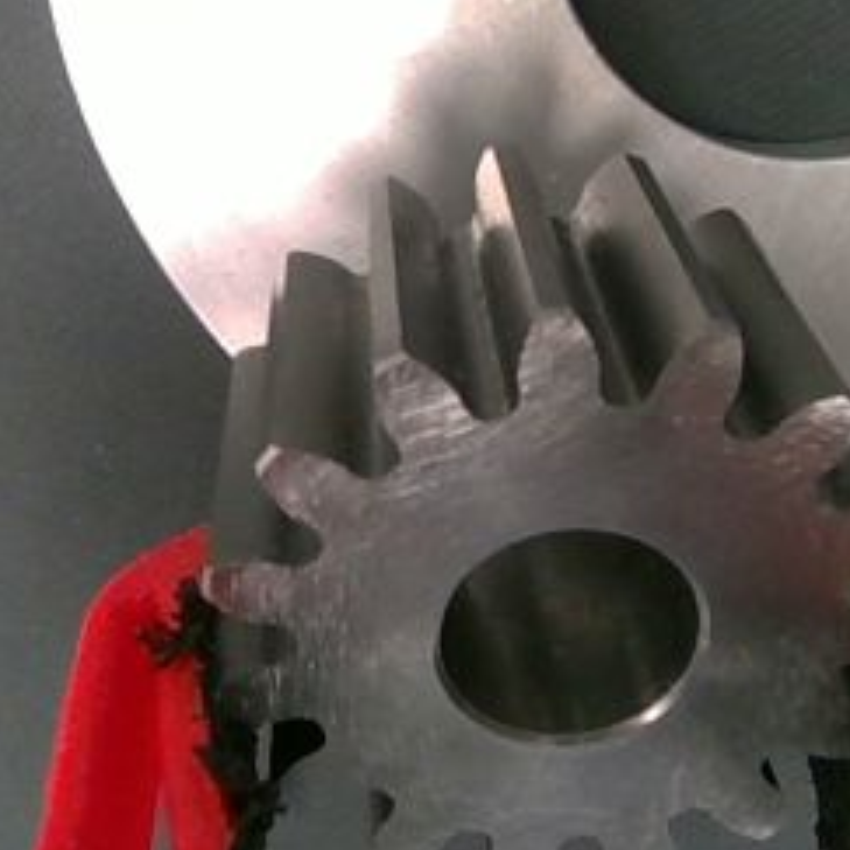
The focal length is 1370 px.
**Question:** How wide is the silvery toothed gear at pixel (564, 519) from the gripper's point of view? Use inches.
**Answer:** 1.5 in

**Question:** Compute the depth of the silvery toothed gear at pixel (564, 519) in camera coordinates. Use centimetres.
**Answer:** 7.6 cm

